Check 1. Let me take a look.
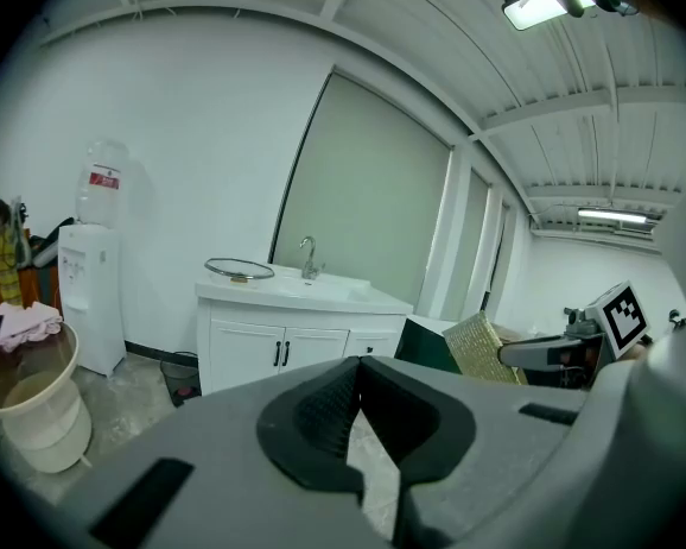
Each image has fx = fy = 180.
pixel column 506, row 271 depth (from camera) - 8 ft.
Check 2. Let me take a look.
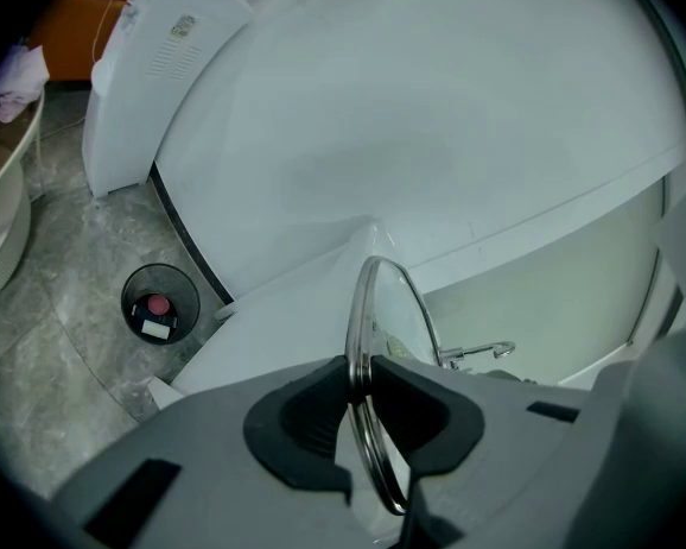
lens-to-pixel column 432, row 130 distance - 1 ft.
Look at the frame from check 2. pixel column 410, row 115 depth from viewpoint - 1 ft.
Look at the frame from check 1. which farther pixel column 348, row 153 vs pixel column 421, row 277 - Pixel column 421, row 277.
